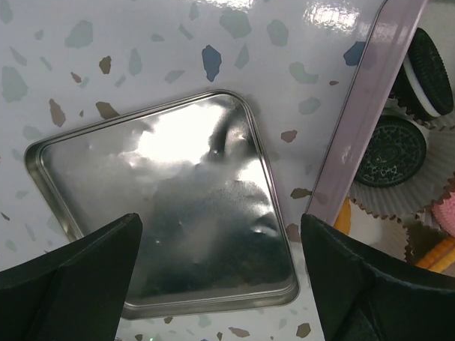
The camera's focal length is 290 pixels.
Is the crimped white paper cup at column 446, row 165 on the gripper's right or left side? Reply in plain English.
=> The answer is right.
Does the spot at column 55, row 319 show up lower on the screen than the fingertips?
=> Yes.
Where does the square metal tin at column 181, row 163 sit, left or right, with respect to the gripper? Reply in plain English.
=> For the square metal tin, it's left.
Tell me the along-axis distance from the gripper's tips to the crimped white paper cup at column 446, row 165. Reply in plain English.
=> About 1.2 inches along the axis.
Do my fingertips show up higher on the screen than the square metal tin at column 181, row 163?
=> No.
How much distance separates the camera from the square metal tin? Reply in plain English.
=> 8.6 inches, roughly.
